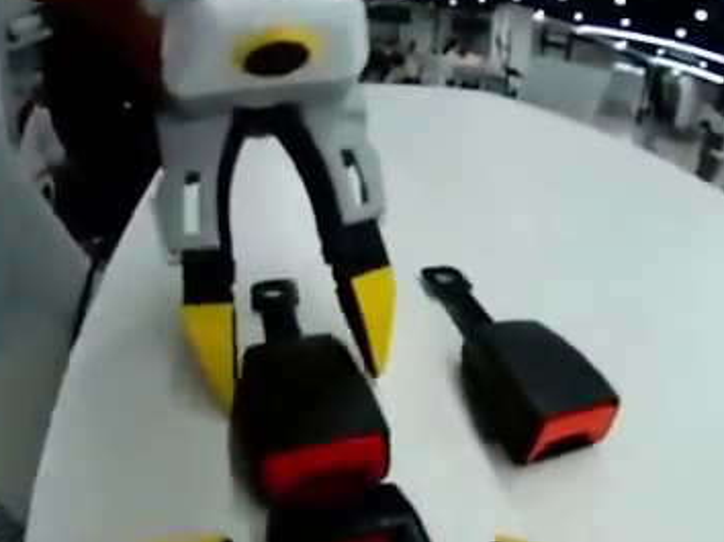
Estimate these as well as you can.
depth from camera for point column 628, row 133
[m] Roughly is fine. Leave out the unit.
4.4
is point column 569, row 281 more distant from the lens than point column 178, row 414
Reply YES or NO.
YES.
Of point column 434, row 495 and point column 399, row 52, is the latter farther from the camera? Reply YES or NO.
YES.
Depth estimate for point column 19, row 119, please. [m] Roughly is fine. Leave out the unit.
1.4
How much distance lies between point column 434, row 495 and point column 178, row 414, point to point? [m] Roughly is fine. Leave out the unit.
0.1
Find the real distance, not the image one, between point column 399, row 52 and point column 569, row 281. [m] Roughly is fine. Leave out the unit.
5.2
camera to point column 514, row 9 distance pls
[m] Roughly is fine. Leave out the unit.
4.6
